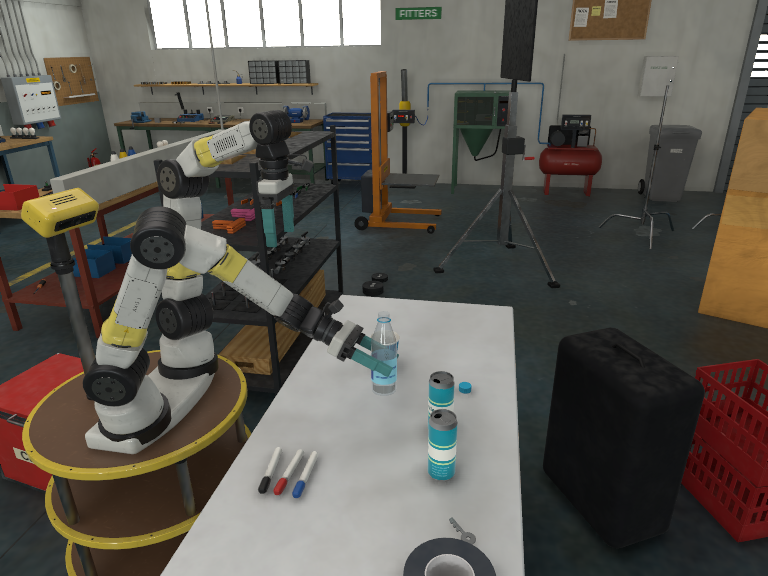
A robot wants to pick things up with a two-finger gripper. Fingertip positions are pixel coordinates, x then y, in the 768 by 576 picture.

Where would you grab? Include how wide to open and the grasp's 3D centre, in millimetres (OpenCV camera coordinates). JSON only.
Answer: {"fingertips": [[424, 428], [461, 430]], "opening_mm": 75, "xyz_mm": [120, 288, 1111]}

